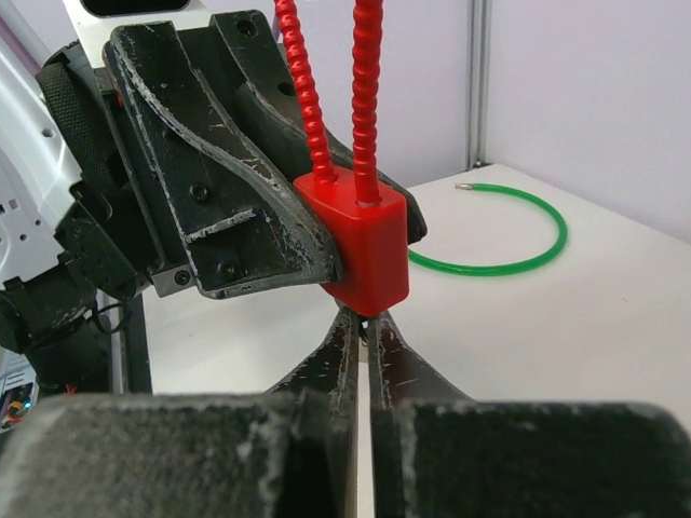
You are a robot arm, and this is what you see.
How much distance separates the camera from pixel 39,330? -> Roughly 0.439m from the viewpoint.
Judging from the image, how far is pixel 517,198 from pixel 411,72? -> Roughly 0.307m in a straight line.
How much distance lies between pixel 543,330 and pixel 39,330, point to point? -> Close to 0.506m.
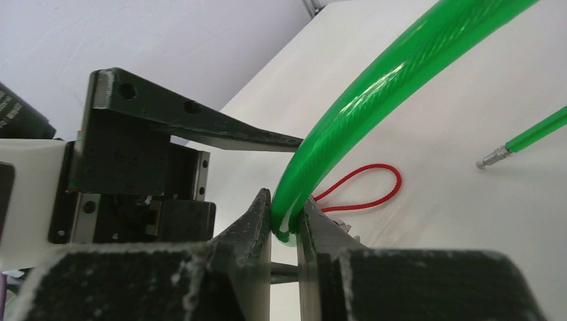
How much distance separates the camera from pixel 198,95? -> Roughly 0.748m from the viewpoint.
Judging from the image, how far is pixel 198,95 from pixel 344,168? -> Roughly 0.503m in a straight line.
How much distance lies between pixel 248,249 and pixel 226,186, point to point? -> Close to 0.445m.
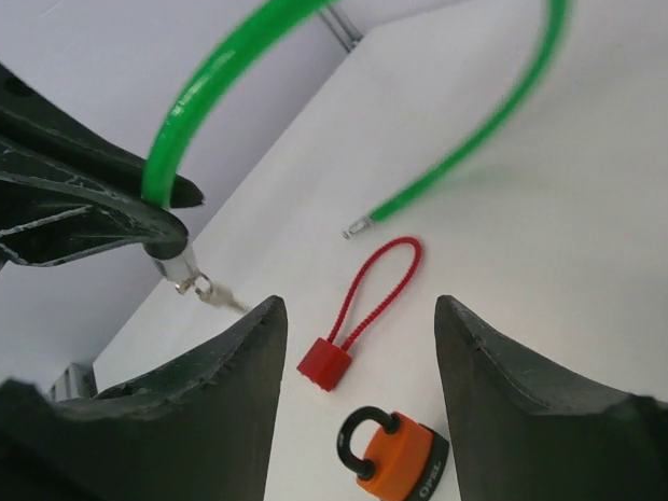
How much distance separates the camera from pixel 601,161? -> Roughly 0.305m from the viewpoint.
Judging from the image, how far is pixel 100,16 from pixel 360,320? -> Roughly 0.598m in a straight line.
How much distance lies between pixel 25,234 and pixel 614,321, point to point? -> Close to 0.291m.
